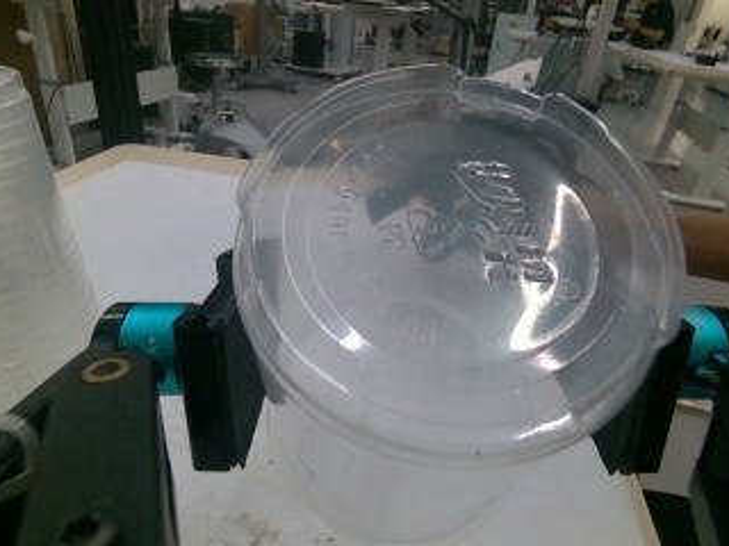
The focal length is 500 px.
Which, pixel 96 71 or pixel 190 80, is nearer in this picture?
pixel 96 71

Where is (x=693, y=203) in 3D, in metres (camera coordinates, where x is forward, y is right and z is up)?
(2.493, 1.672, 0.354)

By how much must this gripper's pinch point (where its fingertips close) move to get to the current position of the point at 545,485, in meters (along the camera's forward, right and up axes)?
(0.144, 0.085, -0.104)

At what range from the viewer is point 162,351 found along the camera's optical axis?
0.082 meters

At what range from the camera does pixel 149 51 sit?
8.725 feet

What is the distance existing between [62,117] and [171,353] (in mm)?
2248

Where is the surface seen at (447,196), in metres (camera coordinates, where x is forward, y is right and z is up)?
(0.080, 0.013, 0.012)

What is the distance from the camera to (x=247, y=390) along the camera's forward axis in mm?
87

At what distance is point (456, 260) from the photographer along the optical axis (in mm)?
76

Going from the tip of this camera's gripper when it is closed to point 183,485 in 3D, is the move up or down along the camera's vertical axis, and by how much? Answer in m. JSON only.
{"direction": "down", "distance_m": 0.094}

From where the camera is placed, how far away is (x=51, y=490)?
0.050 m

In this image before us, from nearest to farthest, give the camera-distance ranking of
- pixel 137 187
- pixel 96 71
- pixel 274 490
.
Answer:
pixel 274 490 → pixel 137 187 → pixel 96 71

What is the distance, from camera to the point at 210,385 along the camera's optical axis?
8.0cm

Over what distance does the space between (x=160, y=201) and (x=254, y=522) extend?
1.242 feet

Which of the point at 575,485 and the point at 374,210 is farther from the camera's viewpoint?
the point at 575,485

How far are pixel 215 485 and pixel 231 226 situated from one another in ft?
0.952

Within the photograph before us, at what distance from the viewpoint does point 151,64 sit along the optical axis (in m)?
2.626

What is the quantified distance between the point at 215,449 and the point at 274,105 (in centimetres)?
355.7

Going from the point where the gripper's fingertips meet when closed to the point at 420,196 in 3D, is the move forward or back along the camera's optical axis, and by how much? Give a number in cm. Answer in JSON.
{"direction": "back", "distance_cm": 3.3}

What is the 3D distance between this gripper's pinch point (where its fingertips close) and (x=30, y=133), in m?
0.121

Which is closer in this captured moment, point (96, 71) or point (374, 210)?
point (374, 210)

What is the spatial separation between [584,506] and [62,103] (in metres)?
2.220

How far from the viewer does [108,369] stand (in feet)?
0.228

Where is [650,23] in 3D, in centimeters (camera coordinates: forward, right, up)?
(336.6, 196.2, 171.5)

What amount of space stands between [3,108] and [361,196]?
115 mm

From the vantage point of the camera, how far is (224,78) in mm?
3118

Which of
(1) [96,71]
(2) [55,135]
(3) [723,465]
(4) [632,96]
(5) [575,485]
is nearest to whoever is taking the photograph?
(3) [723,465]
